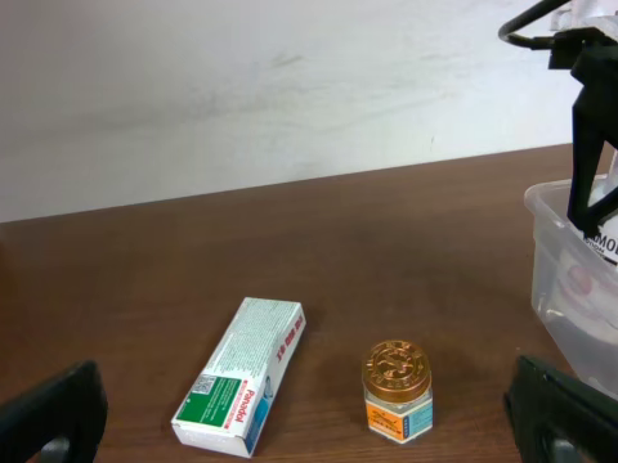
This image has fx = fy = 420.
Q1. how far should the hand go to the side and up or down to be in front of the box at (219, 419)
(Unit: cm) Just the number. Use signs: + is right and down.
A1. (-5.5, +14.0)

Q2. Forward distance along the approach axis, fingertips to the box at (219, 419)? (Unit: cm) Just the number.
A2. 10.5

Q3. How far is the small gold-lidded jar at (395, 364) in front of your fingers, counting only the gripper's forward direction? (Unit: cm) Just the number.
A3. 11.3

Q4. Do I correct left or right to get aligned with the small gold-lidded jar at (395, 364)?
A4. right

